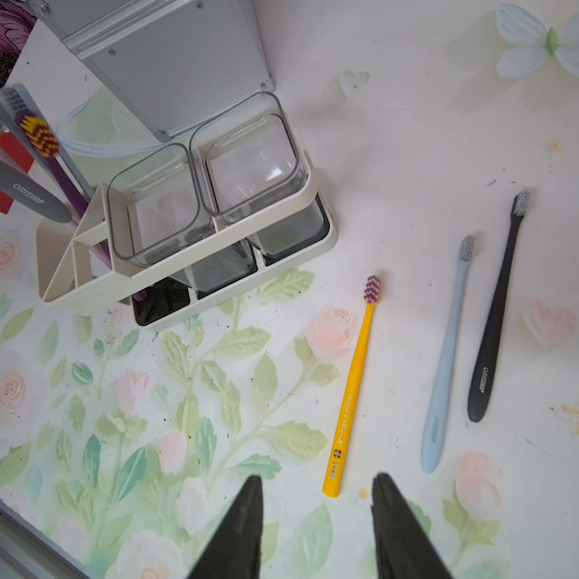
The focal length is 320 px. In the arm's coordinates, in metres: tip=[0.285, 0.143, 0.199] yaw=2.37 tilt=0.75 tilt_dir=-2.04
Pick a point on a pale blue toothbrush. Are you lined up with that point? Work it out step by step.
Pale blue toothbrush: pixel (435, 425)
Going straight down, the gripper lands at: (378, 422)
Error right in the image ~ 0.046 m
Error up in the image ~ 0.000 m
Image right, in the arm's axes = (cos(yaw), sin(yaw)) = (cos(2.37), sin(2.37)) = (-0.717, 0.697)
Image up, in the arm's axes = (-sin(yaw), cos(yaw)) = (-0.697, -0.717)
Move = error right * image right + error up * image up = 0.046 * (-0.717, 0.697) + 0.000 * (-0.697, -0.717) = (-0.033, 0.032) m
Target = tip + move = (0.285, 0.143) + (-0.033, 0.032) = (0.252, 0.175) m
Length of the move = sqrt((-0.033)**2 + 0.032**2) = 0.046 m
Lined up (within 0.02 m)? 0.046 >= 0.02, so no
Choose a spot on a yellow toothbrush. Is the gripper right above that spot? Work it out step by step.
Yellow toothbrush: pixel (371, 294)
Going straight down, the gripper lands at: (378, 422)
Error right in the image ~ -0.001 m
Error up in the image ~ 0.102 m
Image right, in the arm's axes = (cos(yaw), sin(yaw)) = (cos(2.37), sin(2.37)) = (-0.717, 0.697)
Image up, in the arm's axes = (-sin(yaw), cos(yaw)) = (-0.697, -0.717)
Move = error right * image right + error up * image up = -0.001 * (-0.717, 0.697) + 0.102 * (-0.697, -0.717) = (-0.070, -0.074) m
Target = tip + move = (0.285, 0.143) + (-0.070, -0.074) = (0.215, 0.069) m
Length of the move = sqrt((-0.070)**2 + (-0.074)**2) = 0.102 m
Lined up (within 0.02 m)? 0.102 >= 0.02, so no
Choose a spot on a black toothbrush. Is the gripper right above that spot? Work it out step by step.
Black toothbrush: pixel (484, 372)
Going straight down, the gripper lands at: (378, 422)
Error right in the image ~ 0.085 m
Error up in the image ~ 0.038 m
Image right, in the arm's axes = (cos(yaw), sin(yaw)) = (cos(2.37), sin(2.37)) = (-0.717, 0.697)
Image up, in the arm's axes = (-sin(yaw), cos(yaw)) = (-0.697, -0.717)
Move = error right * image right + error up * image up = 0.085 * (-0.717, 0.697) + 0.038 * (-0.697, -0.717) = (-0.087, 0.032) m
Target = tip + move = (0.285, 0.143) + (-0.087, 0.032) = (0.198, 0.175) m
Length of the move = sqrt((-0.087)**2 + 0.032**2) = 0.093 m
Lined up (within 0.02 m)? 0.093 >= 0.02, so no
